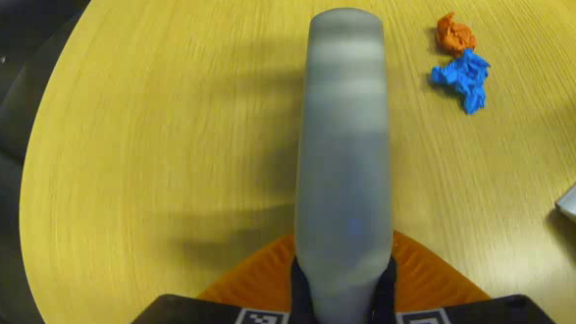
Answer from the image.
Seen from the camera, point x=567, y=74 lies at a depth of seventeen centimetres.
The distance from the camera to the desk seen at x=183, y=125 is twenty-four centimetres.
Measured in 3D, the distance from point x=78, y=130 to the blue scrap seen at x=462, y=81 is thirty-five centimetres.
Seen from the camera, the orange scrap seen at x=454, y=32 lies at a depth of nineteen centimetres.
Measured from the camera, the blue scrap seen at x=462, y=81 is eighteen centimetres away.
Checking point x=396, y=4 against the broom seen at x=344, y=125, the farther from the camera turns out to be point x=396, y=4.
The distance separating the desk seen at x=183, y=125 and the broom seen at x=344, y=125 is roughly sixteen centimetres.
